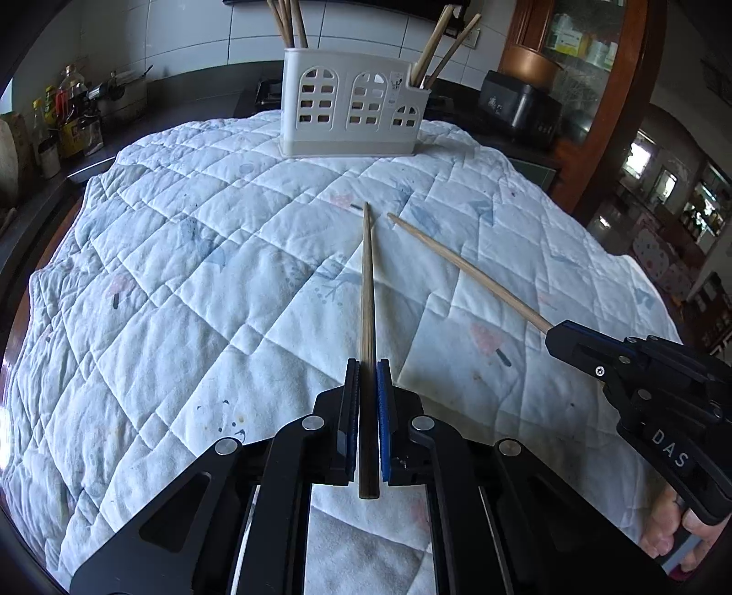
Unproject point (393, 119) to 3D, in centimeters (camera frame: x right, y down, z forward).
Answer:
(3.2, -23.1, 31.6)

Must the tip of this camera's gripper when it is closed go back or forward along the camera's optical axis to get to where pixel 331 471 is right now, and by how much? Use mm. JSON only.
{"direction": "back", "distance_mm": 63}

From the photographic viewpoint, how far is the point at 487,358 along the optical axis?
16.6 centimetres

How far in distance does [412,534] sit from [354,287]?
15.1cm

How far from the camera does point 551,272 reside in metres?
0.248

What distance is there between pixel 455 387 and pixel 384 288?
8.1 cm

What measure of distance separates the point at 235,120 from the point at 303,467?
57.2 centimetres

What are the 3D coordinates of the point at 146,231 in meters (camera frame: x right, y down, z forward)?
(-0.202, -0.059, 0.192)

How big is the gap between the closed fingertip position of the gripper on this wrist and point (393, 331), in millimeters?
44

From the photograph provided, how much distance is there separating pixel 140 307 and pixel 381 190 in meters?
0.248

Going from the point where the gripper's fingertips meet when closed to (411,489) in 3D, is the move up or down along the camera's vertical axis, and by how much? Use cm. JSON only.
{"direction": "down", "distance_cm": 5.7}

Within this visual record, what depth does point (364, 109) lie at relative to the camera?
29.2 centimetres

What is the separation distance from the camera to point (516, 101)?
27.49 inches

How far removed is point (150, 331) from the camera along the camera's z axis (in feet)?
0.447

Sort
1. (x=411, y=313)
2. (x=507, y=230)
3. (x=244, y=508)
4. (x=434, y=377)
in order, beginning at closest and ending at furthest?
(x=244, y=508), (x=434, y=377), (x=411, y=313), (x=507, y=230)

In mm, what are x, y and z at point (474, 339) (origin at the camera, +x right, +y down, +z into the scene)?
(68, 28, 174)

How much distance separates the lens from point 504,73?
28.91 inches

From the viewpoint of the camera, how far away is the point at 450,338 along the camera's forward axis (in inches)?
6.78

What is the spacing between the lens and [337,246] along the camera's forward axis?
21.1 cm

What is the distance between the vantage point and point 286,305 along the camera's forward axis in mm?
169

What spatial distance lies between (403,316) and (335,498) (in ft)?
0.376

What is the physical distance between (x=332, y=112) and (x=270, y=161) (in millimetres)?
95

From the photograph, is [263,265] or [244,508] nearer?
[244,508]

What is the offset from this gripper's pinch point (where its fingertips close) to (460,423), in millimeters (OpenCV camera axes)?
(49, 34, 5)

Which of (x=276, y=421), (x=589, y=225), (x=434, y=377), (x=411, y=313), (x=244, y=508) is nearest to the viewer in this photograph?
(x=244, y=508)

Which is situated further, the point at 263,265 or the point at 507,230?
the point at 507,230

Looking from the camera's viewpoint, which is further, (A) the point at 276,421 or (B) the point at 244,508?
(A) the point at 276,421
